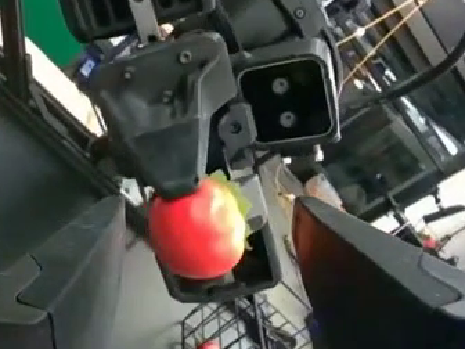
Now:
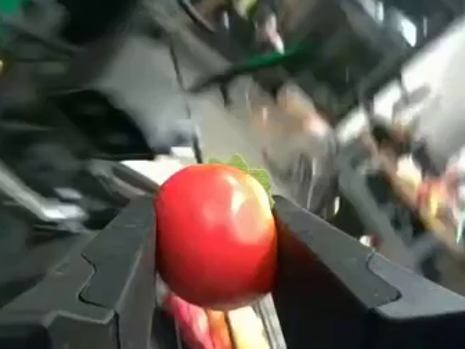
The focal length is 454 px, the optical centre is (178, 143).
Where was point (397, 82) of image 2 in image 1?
[432, 195]
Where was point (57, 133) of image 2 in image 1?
hidden
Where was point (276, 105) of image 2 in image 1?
[304, 191]
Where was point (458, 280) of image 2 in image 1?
out of view
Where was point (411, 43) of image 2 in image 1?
[450, 158]
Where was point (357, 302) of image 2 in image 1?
on the gripper
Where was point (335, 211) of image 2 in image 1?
hidden
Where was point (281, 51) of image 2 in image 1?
hidden
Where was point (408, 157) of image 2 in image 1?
hidden
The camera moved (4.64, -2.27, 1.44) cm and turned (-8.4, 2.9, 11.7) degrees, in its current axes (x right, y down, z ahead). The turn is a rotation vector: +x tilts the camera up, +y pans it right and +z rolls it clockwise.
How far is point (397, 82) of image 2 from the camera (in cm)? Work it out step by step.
Match in image 1: (432, 195)
Lens distortion: small
Corrected for the turn = (432, 195) rotated by (8.4, -2.9, -11.7) degrees = (402, 79)
Shift in x = 402 - 397 = 5 px, too small to triangulate
Depth by eye: about 447.6 cm
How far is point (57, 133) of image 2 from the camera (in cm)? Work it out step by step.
Match in image 1: hidden, so can't triangulate
Depth by eye: about 20.4 cm
